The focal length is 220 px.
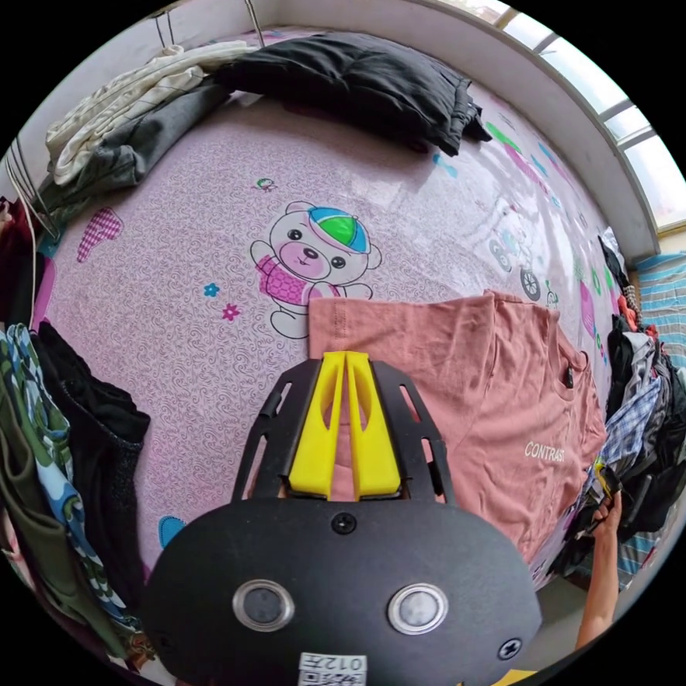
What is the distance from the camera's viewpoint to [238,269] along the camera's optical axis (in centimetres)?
23.6

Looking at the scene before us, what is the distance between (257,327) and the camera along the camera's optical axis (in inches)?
9.18

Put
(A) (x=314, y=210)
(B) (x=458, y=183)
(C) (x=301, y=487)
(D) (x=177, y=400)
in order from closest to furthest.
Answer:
(C) (x=301, y=487) < (D) (x=177, y=400) < (A) (x=314, y=210) < (B) (x=458, y=183)

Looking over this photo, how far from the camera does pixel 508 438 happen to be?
28.1cm

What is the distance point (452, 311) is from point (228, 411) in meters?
0.31

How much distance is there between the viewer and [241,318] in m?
0.23

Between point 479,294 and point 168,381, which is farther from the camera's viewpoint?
point 479,294

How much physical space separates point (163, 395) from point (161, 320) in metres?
0.09

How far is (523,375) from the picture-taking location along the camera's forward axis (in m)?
0.30

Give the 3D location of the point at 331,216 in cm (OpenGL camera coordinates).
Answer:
(-1.5, 16.9, -26.5)

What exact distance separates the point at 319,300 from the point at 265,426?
188mm

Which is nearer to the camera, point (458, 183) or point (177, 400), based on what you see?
point (177, 400)

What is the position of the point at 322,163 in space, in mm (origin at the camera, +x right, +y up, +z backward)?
(-30, 279, -274)

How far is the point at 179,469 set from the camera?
194mm

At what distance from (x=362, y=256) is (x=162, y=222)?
0.960 feet

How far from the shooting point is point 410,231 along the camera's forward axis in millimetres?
285

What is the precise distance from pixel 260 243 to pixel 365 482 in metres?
0.27

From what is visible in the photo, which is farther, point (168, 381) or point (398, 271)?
point (398, 271)

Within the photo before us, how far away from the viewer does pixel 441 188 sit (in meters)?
0.31

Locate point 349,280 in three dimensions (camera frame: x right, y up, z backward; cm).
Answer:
(0.8, 7.5, -25.8)

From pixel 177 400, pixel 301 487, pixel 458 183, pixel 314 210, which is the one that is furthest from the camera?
pixel 458 183

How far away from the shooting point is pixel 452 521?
0.04m

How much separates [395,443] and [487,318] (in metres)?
0.30
